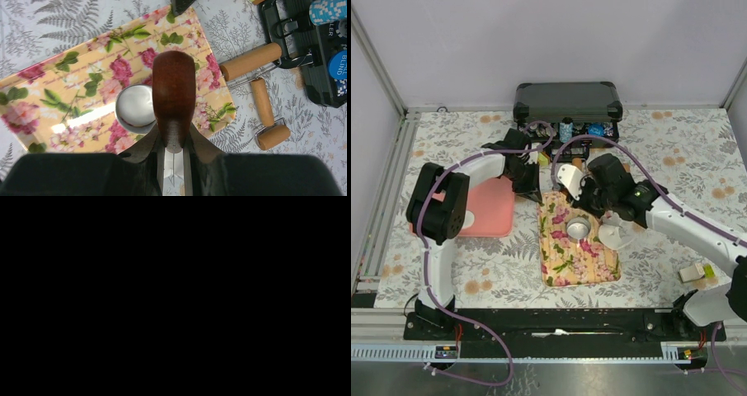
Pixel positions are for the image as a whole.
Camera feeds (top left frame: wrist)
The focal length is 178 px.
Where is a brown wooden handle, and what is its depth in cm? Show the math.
Position in the image: (173, 90)
Edge pixels: (152, 102), (195, 101)
Size in the image = sqrt((195 - 152)^2 + (102 - 101)^2) = 43 px
Real size: about 1.6 cm
Depth = focal length * real size / size in the image = 178 * 1.6 / 43 = 6.6 cm
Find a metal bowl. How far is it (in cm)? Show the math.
Position in the image: (136, 102)
Edge pixels: (131, 85), (136, 133)
Size in the image = sqrt((136 - 131)^2 + (133 - 85)^2) = 48 px
Real size: about 6.8 cm
Depth = focal length * real size / size in the image = 178 * 6.8 / 48 = 25.2 cm
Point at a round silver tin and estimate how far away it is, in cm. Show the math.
Position in the image: (132, 128)
Edge pixels: (131, 85), (136, 133)
Size in the image = sqrt((136 - 131)^2 + (133 - 85)^2) = 48 px
Real size: about 6.8 cm
Depth = focal length * real size / size in the image = 178 * 6.8 / 48 = 25.2 cm
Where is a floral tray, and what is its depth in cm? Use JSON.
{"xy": [82, 77], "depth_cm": 24.8}
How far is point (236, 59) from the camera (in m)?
0.29
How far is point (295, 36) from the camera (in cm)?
32.4
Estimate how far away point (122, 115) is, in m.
0.25
